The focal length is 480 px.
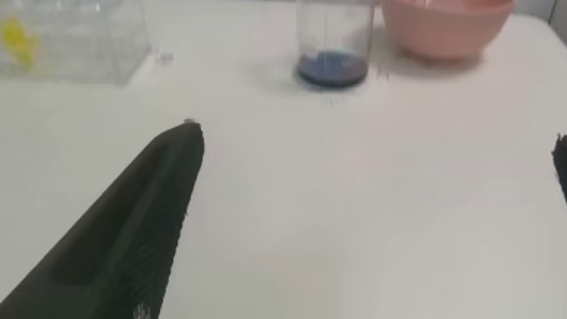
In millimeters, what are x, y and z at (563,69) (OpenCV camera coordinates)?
(318, -102, 509)

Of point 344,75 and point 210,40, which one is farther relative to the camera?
point 210,40

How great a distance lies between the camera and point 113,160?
39.0 cm

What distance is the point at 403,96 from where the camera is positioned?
1.520 ft

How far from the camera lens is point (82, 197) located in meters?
0.357

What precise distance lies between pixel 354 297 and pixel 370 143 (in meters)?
0.159

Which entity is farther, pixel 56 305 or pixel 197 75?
pixel 197 75

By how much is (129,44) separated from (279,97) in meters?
0.175

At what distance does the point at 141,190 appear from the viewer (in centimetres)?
10.0

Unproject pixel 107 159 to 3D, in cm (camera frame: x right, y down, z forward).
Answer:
(-13.6, 0.0, 39.2)

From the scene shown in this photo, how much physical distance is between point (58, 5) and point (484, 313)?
48.0 centimetres

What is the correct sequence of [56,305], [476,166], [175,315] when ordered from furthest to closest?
[476,166] → [175,315] → [56,305]

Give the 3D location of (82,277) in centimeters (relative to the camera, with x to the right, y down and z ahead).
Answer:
(-3.3, 2.0, 8.4)

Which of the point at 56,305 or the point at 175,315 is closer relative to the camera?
the point at 56,305

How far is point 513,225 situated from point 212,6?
0.493 metres

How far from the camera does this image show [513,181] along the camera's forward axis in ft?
1.174

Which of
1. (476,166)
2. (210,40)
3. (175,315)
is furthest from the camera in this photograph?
(210,40)

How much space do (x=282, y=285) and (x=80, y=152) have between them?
8.34 inches

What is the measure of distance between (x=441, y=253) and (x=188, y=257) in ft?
0.533

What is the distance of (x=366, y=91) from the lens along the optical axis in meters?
0.472

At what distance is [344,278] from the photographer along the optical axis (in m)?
0.290

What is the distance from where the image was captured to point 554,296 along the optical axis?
0.272 meters

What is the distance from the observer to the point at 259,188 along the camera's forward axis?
35.9 cm
